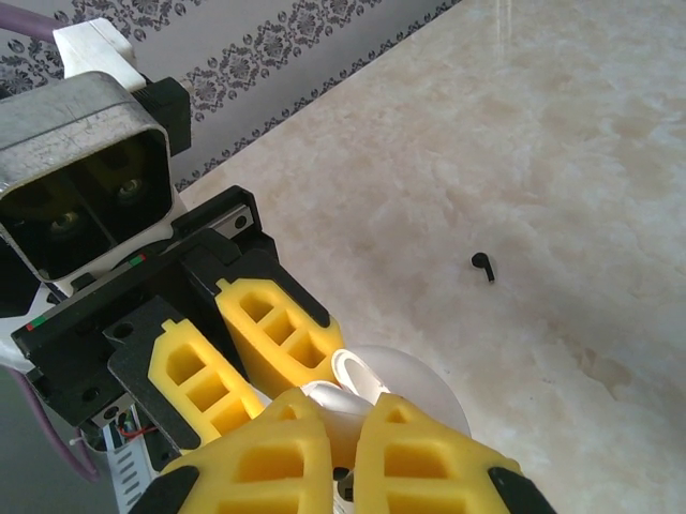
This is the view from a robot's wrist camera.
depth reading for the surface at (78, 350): 0.134 m
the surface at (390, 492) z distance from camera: 0.058 m
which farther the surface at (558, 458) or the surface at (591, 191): The surface at (591, 191)
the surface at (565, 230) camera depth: 0.418 m
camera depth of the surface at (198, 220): 0.166 m
